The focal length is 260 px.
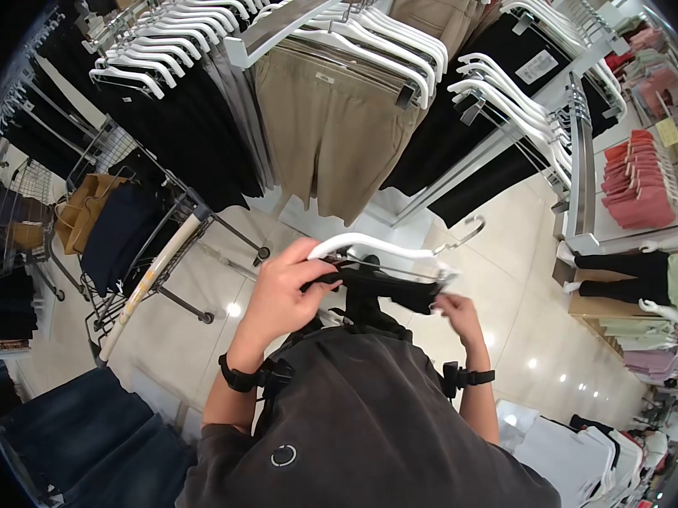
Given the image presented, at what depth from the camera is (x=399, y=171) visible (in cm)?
106.0

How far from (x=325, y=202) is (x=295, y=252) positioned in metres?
0.648

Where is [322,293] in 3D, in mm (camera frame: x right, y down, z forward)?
(-19, 46, 298)

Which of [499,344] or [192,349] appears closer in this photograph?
[192,349]

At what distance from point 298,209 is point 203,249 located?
2.046 ft

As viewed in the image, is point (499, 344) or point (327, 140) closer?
point (327, 140)

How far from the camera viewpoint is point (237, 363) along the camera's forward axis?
288mm

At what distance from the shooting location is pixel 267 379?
31.7 cm

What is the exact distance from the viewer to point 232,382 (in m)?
0.289

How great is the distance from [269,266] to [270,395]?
205 millimetres

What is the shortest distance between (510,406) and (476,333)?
1.974 metres

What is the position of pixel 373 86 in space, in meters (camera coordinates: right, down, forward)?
(0.052, -0.275, 0.357)

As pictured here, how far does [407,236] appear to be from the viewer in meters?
1.509

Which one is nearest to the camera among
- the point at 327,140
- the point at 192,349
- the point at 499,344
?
the point at 327,140

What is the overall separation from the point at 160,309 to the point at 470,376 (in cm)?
134.9

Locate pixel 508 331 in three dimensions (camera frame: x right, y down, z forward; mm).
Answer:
(1223, 554, 1525)

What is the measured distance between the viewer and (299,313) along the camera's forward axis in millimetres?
275

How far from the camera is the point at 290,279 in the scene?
10.44 inches

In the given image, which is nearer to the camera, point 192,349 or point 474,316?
point 474,316

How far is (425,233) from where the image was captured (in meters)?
1.558

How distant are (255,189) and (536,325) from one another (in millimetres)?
2217

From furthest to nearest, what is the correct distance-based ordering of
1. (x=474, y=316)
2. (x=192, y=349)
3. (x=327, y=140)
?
(x=192, y=349) → (x=327, y=140) → (x=474, y=316)

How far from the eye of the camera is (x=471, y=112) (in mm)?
363
